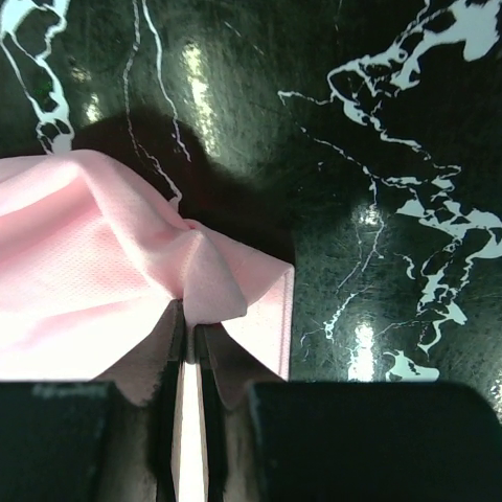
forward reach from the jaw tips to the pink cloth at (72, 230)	3.4 cm
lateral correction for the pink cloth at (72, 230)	left
